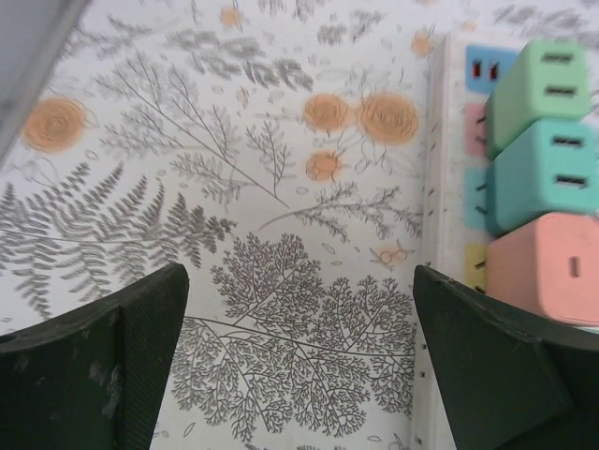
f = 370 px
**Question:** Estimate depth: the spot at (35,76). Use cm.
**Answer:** 25.3 centimeters.

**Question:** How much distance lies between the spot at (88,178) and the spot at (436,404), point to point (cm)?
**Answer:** 23.0 centimeters.

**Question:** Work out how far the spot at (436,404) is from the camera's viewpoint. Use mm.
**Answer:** 165 millimeters.

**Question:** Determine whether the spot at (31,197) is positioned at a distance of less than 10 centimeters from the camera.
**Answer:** Nope.

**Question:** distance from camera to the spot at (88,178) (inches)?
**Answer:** 8.9 inches.

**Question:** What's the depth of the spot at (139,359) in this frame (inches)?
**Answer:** 4.2 inches.

